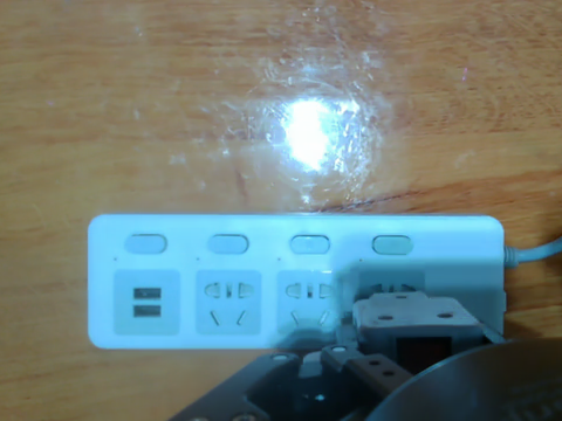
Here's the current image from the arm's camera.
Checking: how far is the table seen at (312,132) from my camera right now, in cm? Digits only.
30.2
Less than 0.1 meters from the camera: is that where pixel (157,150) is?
no
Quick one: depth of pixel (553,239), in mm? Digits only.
292
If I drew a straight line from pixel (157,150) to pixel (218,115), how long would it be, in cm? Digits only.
4.0
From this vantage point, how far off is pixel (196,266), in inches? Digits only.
10.9
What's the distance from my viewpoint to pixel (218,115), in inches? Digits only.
12.0
